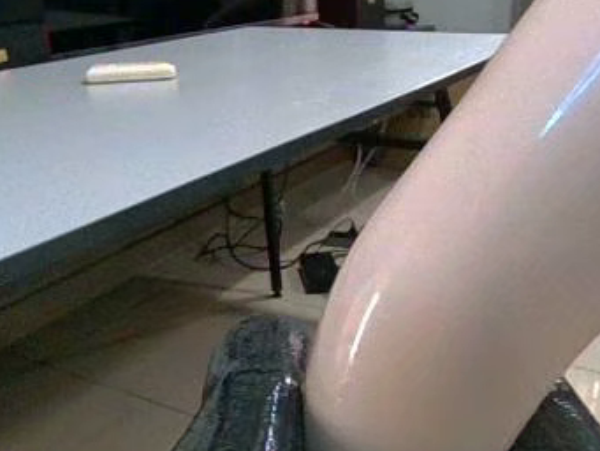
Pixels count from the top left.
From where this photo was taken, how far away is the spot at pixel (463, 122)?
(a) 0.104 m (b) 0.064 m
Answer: b
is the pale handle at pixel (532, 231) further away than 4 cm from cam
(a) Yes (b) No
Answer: a
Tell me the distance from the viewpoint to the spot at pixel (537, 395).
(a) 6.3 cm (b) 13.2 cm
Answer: a
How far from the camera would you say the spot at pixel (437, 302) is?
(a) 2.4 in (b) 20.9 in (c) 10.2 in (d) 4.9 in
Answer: a
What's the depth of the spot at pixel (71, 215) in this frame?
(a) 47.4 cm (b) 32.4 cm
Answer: a
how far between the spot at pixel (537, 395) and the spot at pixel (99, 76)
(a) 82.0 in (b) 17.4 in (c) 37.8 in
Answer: c
